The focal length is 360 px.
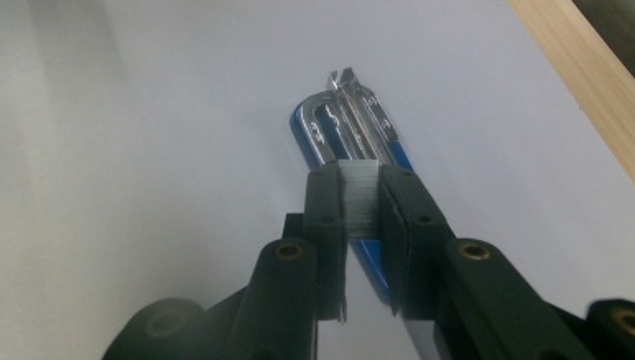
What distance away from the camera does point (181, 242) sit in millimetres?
196

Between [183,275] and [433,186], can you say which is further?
[433,186]

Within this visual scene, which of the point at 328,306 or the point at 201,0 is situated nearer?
the point at 328,306

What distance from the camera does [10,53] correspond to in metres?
0.23

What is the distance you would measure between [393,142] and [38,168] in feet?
0.67

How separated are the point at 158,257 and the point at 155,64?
12.7 cm

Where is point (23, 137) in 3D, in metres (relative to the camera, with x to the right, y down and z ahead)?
(-0.168, -0.025, 0.208)

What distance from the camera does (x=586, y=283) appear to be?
8.40 inches

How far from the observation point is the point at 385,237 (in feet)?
0.29

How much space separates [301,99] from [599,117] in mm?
254

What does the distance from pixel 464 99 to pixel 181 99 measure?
195 millimetres

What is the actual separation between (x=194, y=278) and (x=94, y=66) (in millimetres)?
153

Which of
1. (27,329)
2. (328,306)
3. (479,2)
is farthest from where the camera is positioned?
(479,2)

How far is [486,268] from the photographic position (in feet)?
0.21

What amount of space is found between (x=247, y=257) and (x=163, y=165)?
7.4cm

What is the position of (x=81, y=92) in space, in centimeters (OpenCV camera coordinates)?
(-14.6, -5.4, 22.3)

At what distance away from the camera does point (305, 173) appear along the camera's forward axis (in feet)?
0.72

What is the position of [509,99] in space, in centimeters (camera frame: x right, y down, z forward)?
(14.2, -6.0, 25.9)

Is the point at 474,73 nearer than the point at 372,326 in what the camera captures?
No

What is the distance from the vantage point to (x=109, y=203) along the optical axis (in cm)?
19.9

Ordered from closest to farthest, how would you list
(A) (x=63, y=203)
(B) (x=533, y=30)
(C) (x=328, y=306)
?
(C) (x=328, y=306) < (A) (x=63, y=203) < (B) (x=533, y=30)

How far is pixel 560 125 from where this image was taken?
25.6 cm

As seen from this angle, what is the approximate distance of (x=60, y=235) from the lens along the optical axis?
19.0 cm
